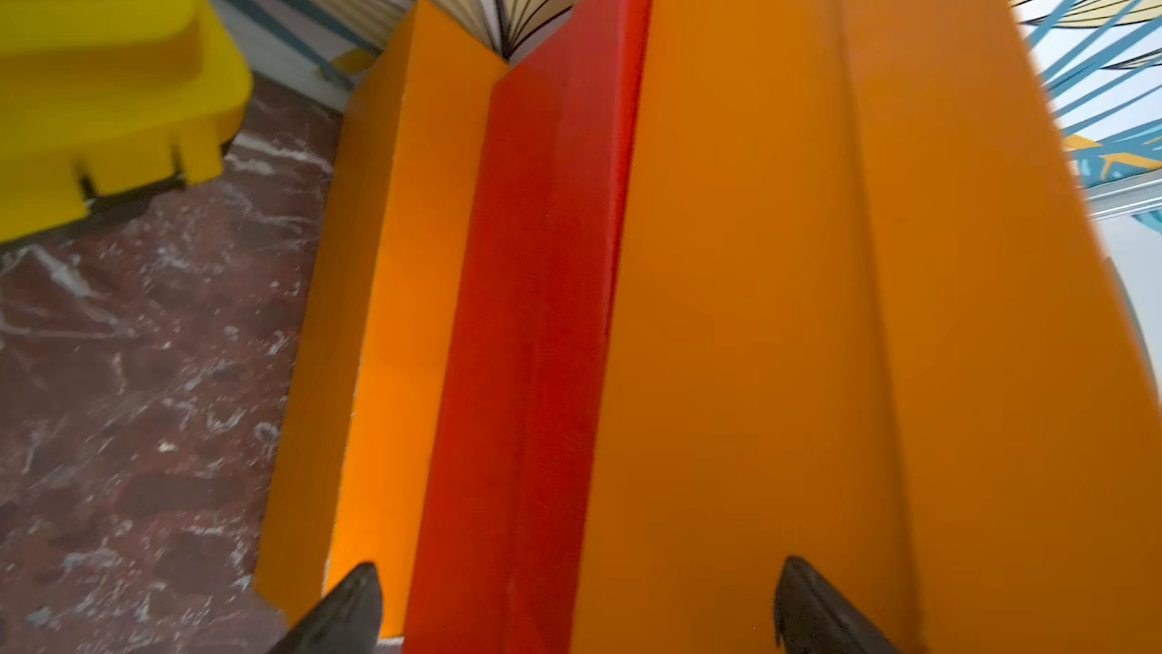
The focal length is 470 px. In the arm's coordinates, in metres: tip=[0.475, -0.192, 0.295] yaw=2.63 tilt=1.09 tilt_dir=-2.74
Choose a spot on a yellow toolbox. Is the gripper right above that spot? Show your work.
Yellow toolbox: pixel (83, 79)
Going straight down, the gripper lands at: (214, 513)
Error right in the image: about -0.092 m
Error up in the image: about 0.121 m
Image right, in the arm's axes = (cos(yaw), sin(yaw)) = (cos(2.63), sin(2.63)) = (-0.872, 0.490)
Image up, in the arm's axes = (-sin(yaw), cos(yaw)) = (-0.490, -0.872)
Move = error right * image right + error up * image up = -0.092 * (-0.872, 0.490) + 0.121 * (-0.490, -0.872) = (0.021, -0.151) m
New position = tip + move = (0.475, -0.192) + (0.021, -0.151) = (0.496, -0.343) m
Distance to move = sqrt(0.021^2 + (-0.151)^2) = 0.152 m
Lined up (within 0.02 m)? 0.152 >= 0.02, so no
